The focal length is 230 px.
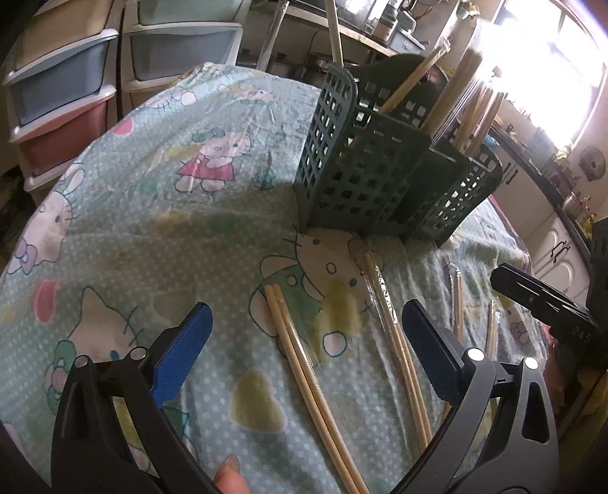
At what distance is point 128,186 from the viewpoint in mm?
153

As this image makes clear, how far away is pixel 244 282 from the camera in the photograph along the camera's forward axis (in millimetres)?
140

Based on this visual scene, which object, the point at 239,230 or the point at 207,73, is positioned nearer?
the point at 239,230

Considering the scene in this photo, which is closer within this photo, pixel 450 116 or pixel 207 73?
pixel 450 116

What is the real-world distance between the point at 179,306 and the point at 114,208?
10.2 cm

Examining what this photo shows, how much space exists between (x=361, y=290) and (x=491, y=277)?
4.06 inches

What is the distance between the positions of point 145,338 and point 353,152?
0.532 feet

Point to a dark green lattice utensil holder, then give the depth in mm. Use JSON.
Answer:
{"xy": [380, 170], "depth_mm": 149}

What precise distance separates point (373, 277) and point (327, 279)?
39 mm

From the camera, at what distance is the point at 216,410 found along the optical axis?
88 mm

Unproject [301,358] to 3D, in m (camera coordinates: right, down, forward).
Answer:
(-0.001, 0.065, 0.121)

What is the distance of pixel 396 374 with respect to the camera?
0.130 metres

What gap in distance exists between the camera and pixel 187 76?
329mm

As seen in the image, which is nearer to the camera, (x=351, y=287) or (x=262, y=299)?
(x=262, y=299)

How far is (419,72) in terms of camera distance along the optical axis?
139mm

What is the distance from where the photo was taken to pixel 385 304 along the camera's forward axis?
0.526ft

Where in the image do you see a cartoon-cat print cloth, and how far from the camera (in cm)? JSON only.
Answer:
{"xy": [152, 228], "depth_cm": 14.1}

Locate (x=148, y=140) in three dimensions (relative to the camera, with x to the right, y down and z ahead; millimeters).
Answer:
(-167, -110, 194)

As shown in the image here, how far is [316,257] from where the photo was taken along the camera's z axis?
17.1 centimetres
